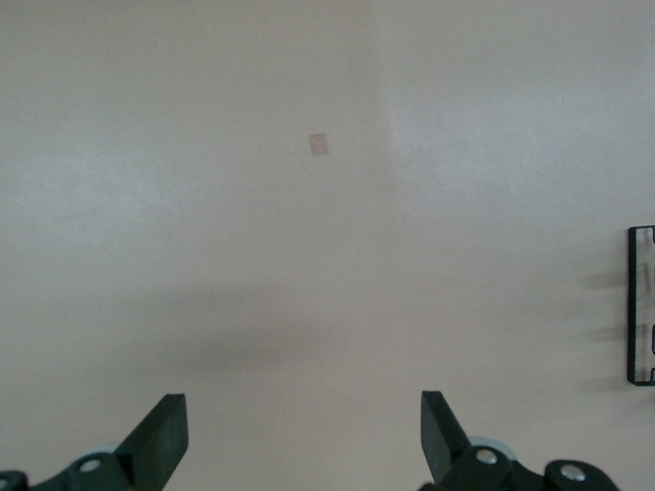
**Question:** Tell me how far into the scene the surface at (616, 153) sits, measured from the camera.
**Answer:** 53.8 cm

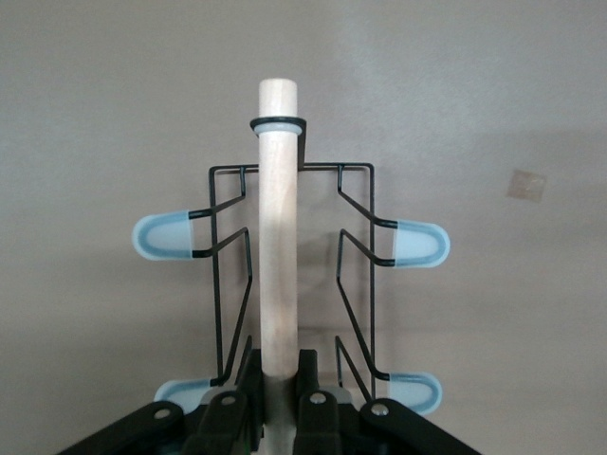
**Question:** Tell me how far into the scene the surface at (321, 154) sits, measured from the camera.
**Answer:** 31.1 cm

